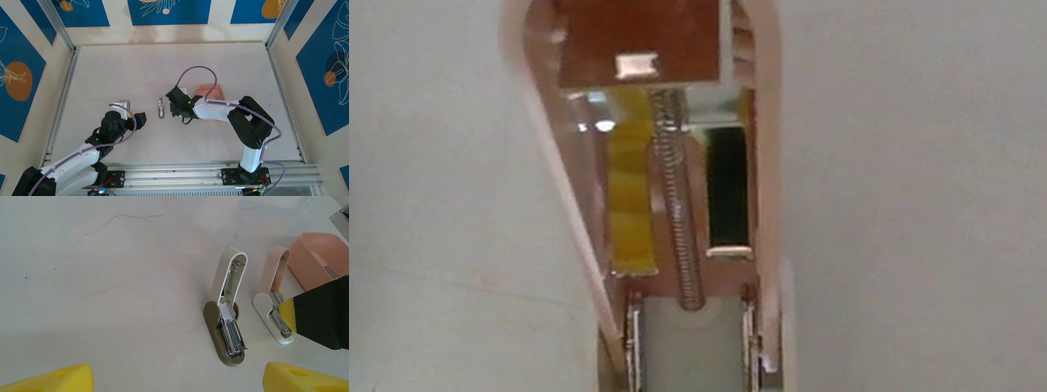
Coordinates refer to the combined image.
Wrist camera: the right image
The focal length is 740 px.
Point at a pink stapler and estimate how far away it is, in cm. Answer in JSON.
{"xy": [644, 10], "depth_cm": 5.9}
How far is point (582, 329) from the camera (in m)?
0.119
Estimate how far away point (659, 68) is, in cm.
6.0
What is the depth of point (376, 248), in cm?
12.4
